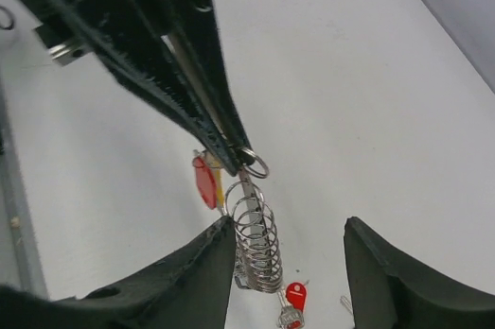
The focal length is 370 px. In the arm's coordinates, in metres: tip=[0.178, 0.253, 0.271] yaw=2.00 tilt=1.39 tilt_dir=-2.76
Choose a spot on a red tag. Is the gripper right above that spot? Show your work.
Red tag: pixel (295, 290)
Where the gripper would land: (262, 264)
Gap right in the picture ≈ 0.070 m
Gap up in the picture ≈ 0.028 m (measured in the arm's xy plane; from this camera angle, the point appears below the landing spot)
Picture right, in the arm's axes = (cos(yaw), sin(yaw)) = (cos(2.00), sin(2.00)) = (-0.416, 0.909)
Picture up, in the arm's axes = (-sin(yaw), cos(yaw)) = (-0.909, -0.416)
Move = gap right × picture right + gap up × picture up = 0.070 × (-0.416, 0.909) + 0.028 × (-0.909, -0.416) = (-0.055, 0.052) m
New position = tip + move = (0.178, 0.253) + (-0.055, 0.052) = (0.123, 0.305) m
Distance to move = √((-0.055)² + 0.052²) = 0.076 m
Lined up (within 0.02 m)? 0.076 ≥ 0.02, so no
